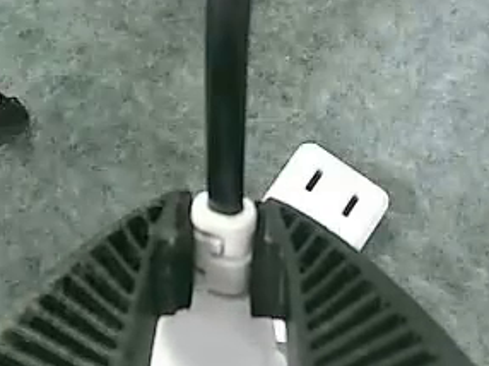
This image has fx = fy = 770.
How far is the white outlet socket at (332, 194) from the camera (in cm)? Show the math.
True span ~ 3.0 cm
Opposite edges: (284, 167), (379, 221)
Span in pixels = sqrt((379 - 284)**2 + (221 - 167)**2) = 109 px
Distance from the camera = focal length * true span / span in pixels = 770 * 3.0 / 109 = 21.2 cm
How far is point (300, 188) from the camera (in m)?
0.21
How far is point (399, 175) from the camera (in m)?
0.23
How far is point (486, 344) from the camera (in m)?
0.22
